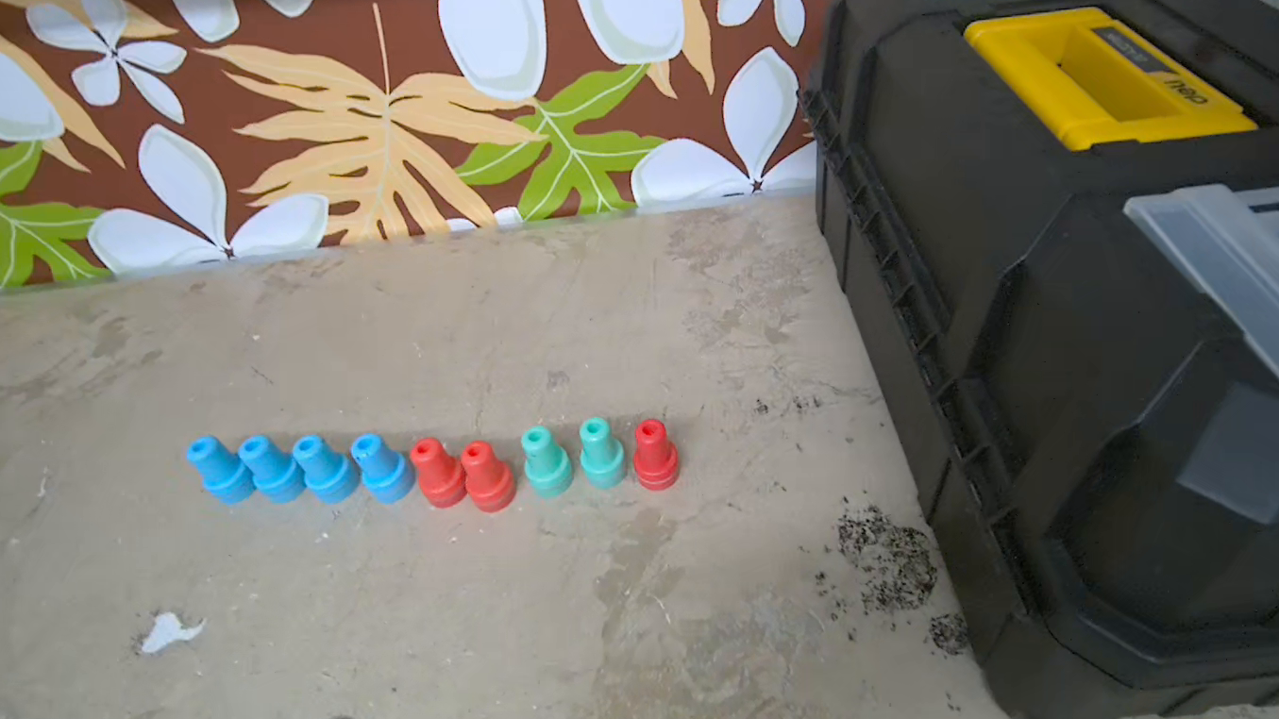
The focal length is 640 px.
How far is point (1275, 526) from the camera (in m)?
0.153
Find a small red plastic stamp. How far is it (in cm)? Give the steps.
Position in the image: (657, 458)
Opposite edges: (656, 419), (656, 490)
Span in pixels = 490 − 419 = 71 px
Actual span ≈ 4.0 cm
Distance from the camera = focal length × actual span / span in pixels = 640 × 4.0 / 71 = 36.1 cm
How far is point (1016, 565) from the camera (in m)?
0.219
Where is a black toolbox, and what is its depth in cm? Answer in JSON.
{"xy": [1085, 395], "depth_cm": 18.6}
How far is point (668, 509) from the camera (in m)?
0.364
